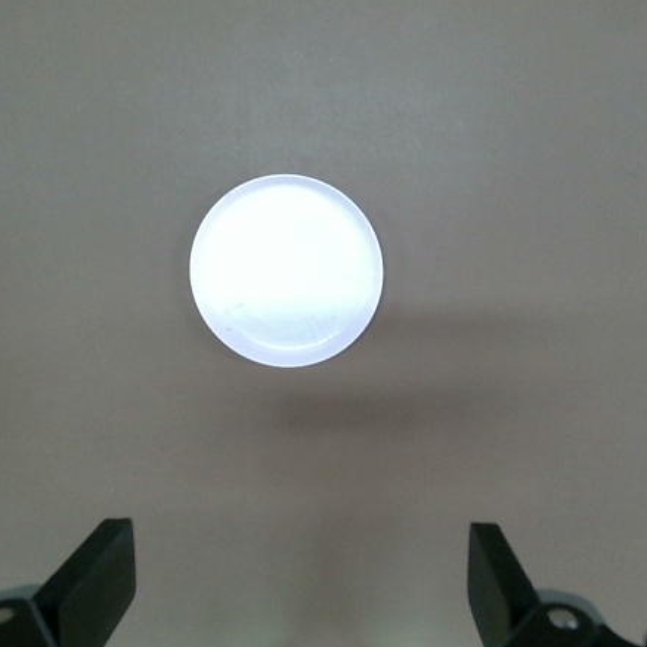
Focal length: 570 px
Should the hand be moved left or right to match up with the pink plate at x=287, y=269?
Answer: Left, as far as I can tell.
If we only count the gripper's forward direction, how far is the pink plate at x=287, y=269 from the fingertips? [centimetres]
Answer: Around 41 centimetres to go.
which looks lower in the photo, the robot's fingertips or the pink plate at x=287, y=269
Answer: The robot's fingertips are lower in the photo.
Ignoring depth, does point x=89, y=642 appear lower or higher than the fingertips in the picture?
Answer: In the picture, point x=89, y=642 appears lower than the fingertips.
